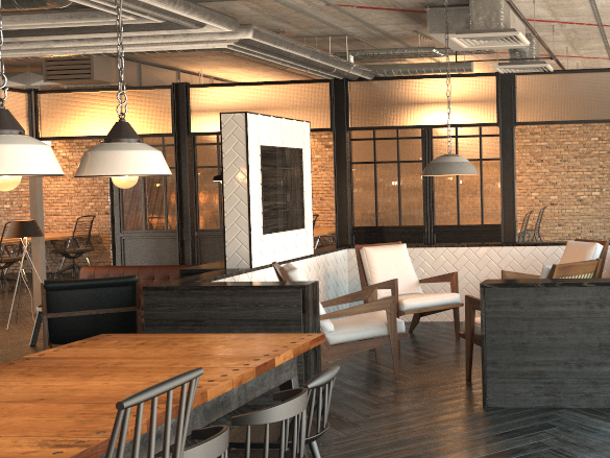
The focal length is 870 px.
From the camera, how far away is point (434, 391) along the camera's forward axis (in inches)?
245

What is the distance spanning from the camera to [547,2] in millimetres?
7526

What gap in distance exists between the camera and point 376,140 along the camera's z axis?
37.2 feet

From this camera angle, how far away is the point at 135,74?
11.5 metres

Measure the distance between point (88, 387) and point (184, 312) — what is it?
296 centimetres

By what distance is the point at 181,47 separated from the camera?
26.7ft

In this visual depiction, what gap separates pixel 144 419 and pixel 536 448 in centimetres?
257

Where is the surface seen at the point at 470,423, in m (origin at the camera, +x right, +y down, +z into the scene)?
(1.01, 1.21, 5.34)

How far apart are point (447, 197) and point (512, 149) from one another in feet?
5.15

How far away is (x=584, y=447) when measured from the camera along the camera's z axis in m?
4.64

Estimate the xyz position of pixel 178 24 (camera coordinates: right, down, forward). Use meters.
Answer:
(-0.91, -1.54, 6.98)

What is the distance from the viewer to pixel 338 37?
966 cm

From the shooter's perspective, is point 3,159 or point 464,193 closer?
point 3,159

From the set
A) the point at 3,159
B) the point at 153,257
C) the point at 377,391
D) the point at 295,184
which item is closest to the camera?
the point at 3,159

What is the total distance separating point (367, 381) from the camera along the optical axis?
6.73 meters

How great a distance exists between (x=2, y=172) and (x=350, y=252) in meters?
6.72

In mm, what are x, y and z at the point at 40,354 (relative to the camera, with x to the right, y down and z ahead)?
(-1107, 545, 4275)

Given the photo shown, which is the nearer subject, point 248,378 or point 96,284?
point 248,378

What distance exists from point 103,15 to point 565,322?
156 inches

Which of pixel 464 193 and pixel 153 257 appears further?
pixel 153 257

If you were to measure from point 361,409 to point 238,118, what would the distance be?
110 inches

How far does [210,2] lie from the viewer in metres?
7.97

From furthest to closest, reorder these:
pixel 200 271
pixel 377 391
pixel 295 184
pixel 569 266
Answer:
pixel 295 184
pixel 200 271
pixel 377 391
pixel 569 266
